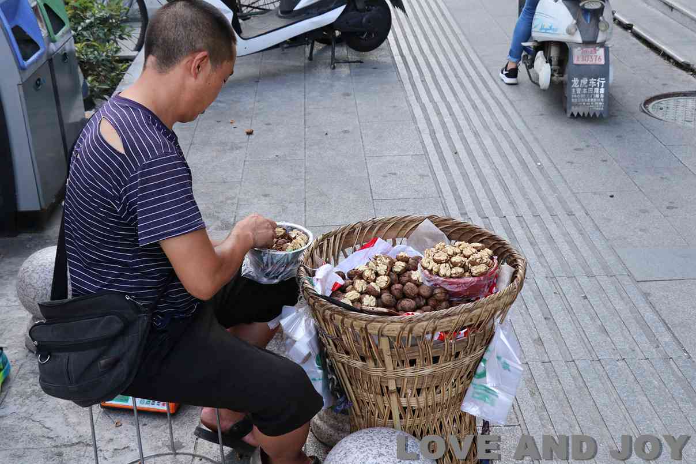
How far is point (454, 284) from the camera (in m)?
2.475
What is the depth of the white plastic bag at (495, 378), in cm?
241.8
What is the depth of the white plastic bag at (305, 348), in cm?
256.4
